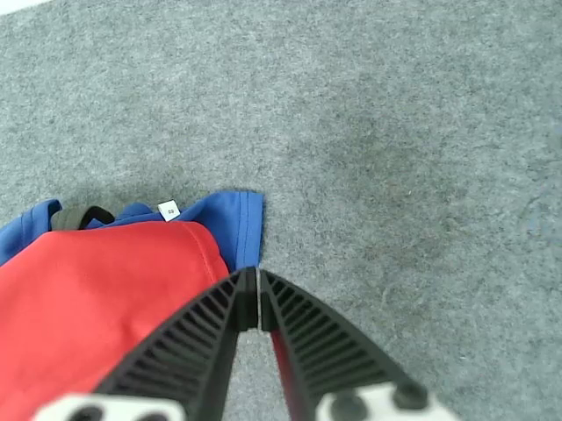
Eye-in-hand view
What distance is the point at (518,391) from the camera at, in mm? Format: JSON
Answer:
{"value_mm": 284}
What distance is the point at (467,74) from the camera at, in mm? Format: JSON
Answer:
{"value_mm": 334}
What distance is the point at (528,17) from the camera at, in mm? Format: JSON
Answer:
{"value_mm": 339}
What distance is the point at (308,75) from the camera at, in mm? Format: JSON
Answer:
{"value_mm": 347}
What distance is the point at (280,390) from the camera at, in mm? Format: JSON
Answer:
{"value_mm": 299}
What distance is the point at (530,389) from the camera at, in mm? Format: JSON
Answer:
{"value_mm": 284}
